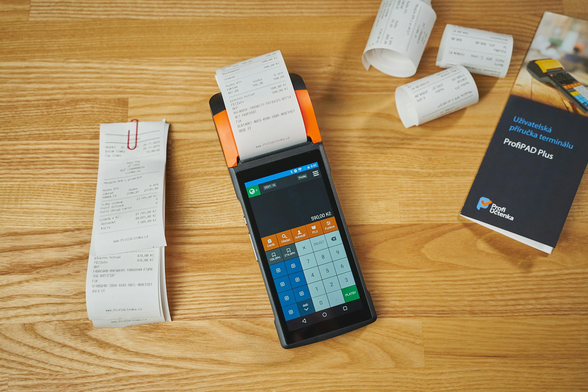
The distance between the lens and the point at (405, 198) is 17.8in.
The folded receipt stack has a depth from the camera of 17.0in.
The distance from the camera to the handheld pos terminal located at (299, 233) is 16.5in.
